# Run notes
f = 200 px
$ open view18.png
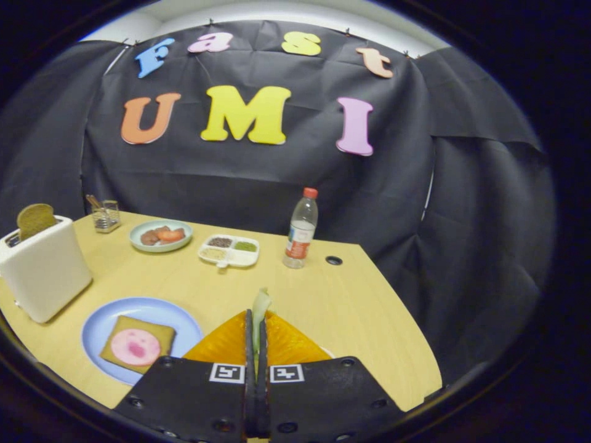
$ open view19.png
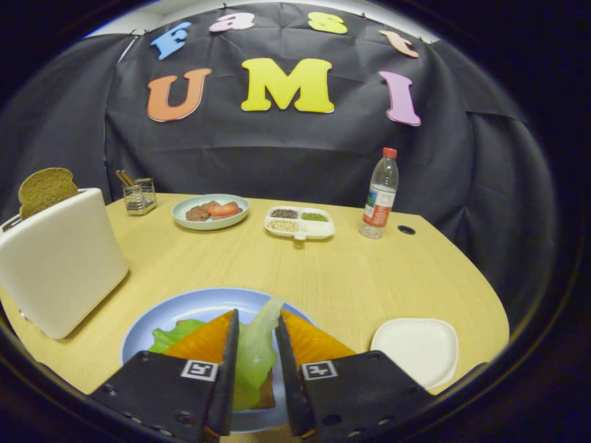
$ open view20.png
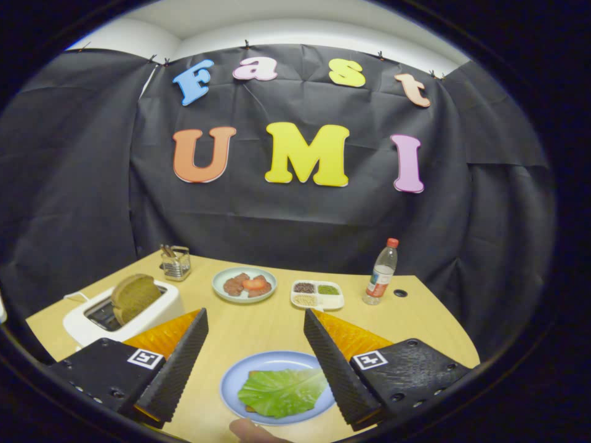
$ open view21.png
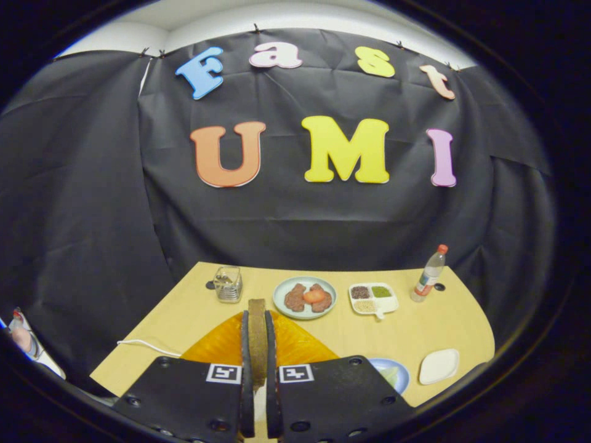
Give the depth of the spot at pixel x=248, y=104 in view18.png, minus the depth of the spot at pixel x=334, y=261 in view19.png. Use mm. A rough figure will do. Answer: 326 mm
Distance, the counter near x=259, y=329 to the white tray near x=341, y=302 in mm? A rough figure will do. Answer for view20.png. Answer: 257 mm
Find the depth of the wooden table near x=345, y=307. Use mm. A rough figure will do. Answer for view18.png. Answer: 386 mm
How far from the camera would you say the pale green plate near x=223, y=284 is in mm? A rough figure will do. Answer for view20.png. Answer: 563 mm
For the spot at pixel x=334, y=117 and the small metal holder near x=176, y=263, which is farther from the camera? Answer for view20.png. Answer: the spot at pixel x=334, y=117
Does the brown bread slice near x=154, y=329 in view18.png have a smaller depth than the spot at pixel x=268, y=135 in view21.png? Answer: yes
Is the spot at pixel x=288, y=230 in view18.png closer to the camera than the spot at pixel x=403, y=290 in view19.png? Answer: no
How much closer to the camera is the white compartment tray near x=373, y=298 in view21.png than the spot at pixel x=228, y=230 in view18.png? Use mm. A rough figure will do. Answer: 112 mm
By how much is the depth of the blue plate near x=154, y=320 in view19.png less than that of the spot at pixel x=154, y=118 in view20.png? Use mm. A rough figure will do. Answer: 551 mm
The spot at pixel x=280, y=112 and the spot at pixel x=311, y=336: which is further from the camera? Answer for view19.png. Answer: the spot at pixel x=280, y=112
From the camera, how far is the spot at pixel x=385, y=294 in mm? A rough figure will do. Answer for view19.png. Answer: 267 mm
